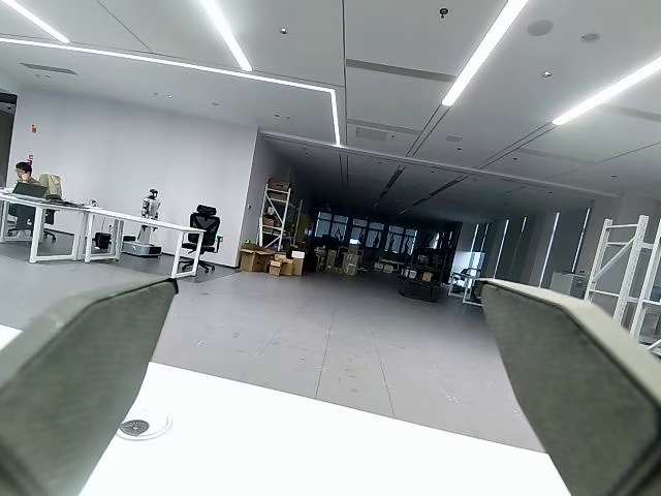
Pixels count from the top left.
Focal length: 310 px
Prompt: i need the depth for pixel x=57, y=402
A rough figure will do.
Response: 6 cm

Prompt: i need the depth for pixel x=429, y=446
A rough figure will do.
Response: 42 cm

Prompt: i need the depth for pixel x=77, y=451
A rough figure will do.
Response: 6 cm

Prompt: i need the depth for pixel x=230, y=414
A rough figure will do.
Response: 41 cm

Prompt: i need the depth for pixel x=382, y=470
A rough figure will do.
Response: 37 cm

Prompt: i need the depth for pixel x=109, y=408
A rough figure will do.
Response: 7 cm

